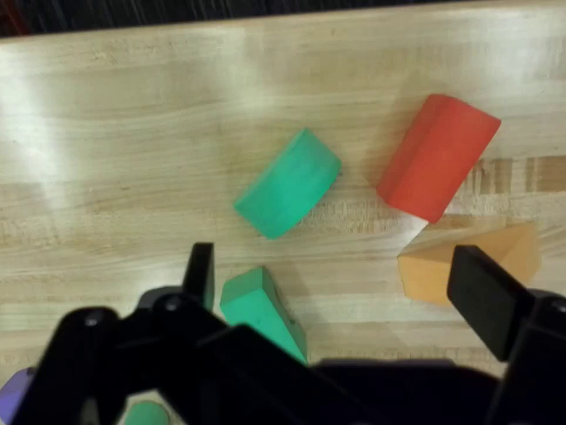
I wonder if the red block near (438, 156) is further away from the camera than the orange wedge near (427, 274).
no
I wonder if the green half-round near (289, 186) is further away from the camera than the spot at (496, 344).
yes
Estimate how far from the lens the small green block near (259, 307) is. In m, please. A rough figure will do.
0.32 m or so.
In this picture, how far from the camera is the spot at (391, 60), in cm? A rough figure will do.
The camera is 30 cm from the spot at (391, 60).
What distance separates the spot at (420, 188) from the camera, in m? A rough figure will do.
Depth: 0.29 m.
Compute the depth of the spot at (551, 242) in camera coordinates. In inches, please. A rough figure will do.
The spot at (551, 242) sits about 13 in away.
